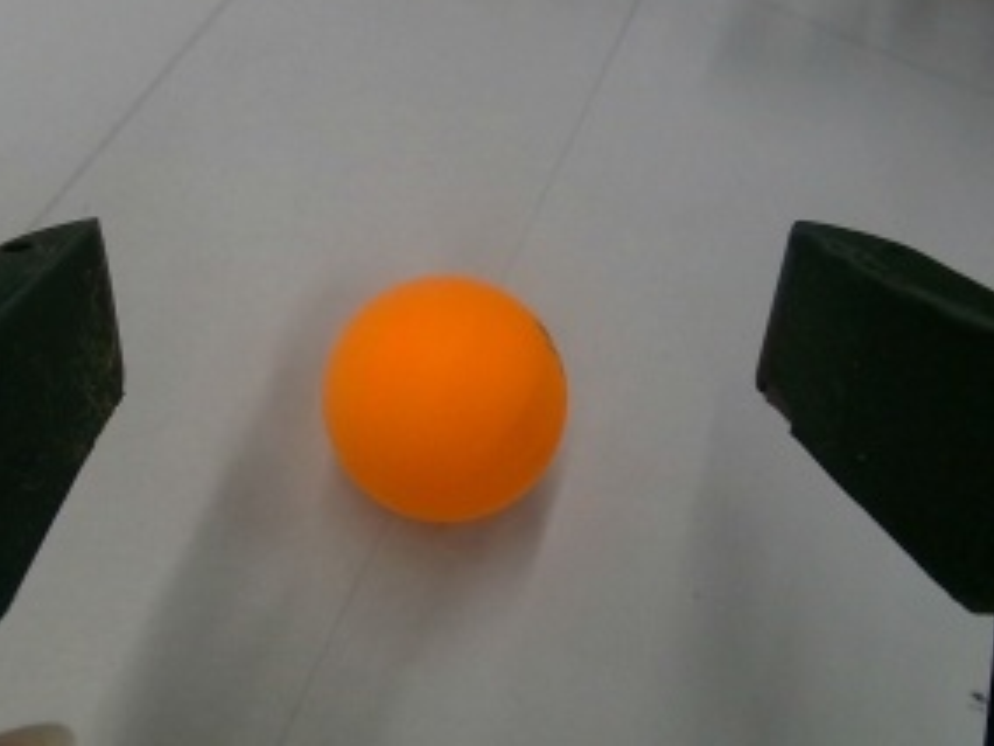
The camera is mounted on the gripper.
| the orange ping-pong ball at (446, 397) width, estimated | 0.04 m |
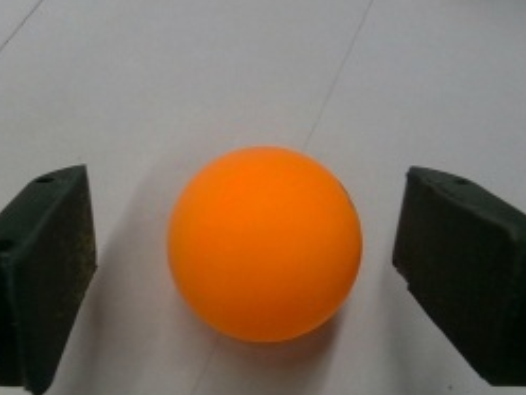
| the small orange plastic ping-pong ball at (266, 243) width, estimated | 0.04 m |
